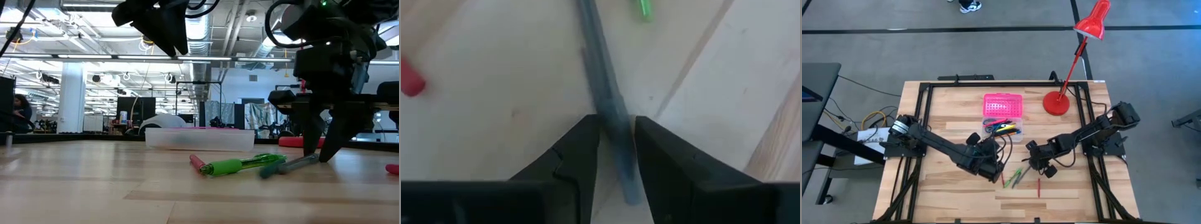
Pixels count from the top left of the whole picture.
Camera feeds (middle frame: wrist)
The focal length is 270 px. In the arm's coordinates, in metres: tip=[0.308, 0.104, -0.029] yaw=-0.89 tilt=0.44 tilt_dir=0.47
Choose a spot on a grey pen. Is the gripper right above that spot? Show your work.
Grey pen: at (590, 20)
Spot straight below the gripper: (616, 125)
Offset right in the picture ≈ -0.012 m
Offset up in the picture ≈ 0.039 m
Picture right, in the arm's axes = (cos(yaw), sin(yaw)) = (cos(-0.89), sin(-0.89)) = (0.629, -0.777)
Picture up, in the arm's axes = (-sin(yaw), cos(yaw)) = (0.777, 0.629)
Move = offset right × picture right + offset up × picture up = -0.012 × (0.629, -0.777) + 0.039 × (0.777, 0.629) = (0.023, 0.034) m
New position = tip + move = (0.308, 0.104) + (0.023, 0.034) = (0.331, 0.138) m
Distance to move = √(0.023² + 0.034²) = 0.041 m
Lined up (within 0.02 m)? 0.041 ≥ 0.02, so no
